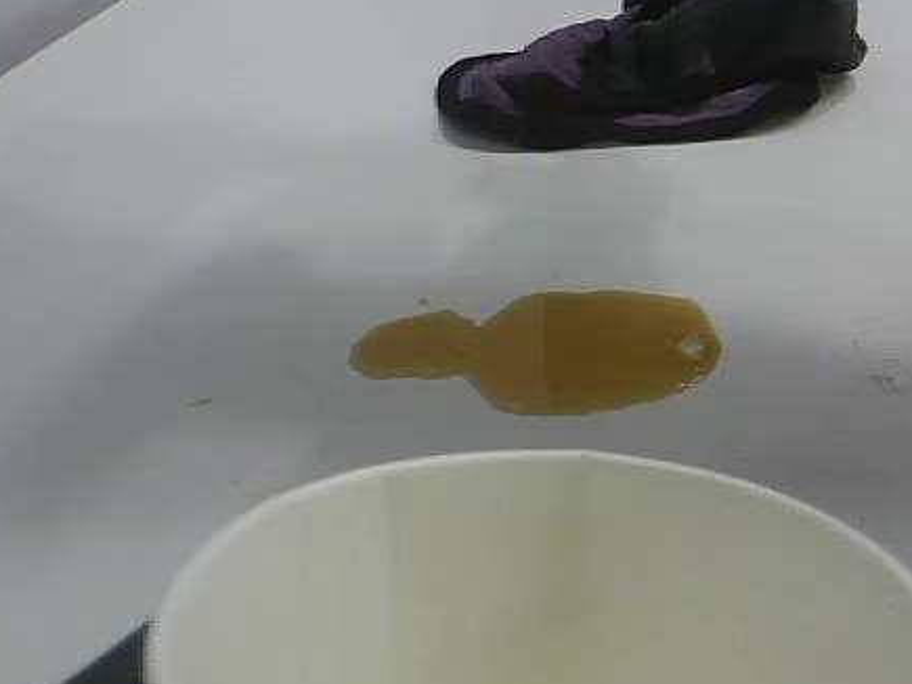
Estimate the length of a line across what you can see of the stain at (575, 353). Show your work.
True size: about 9.2 cm
Opposite edges: (353, 353), (720, 353)
Size in the image = 720 - 353 = 367 px
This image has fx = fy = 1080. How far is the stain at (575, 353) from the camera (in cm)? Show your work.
Distance from the camera = focal length * true size / size in the image = 1080 * 9.2 / 367 = 27.1 cm
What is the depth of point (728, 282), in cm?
29.6
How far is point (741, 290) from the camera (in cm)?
29.3
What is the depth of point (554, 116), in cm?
35.3
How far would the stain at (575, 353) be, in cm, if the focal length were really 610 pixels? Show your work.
Distance from the camera = focal length * true size / size in the image = 610 * 9.2 / 367 = 15.3 cm
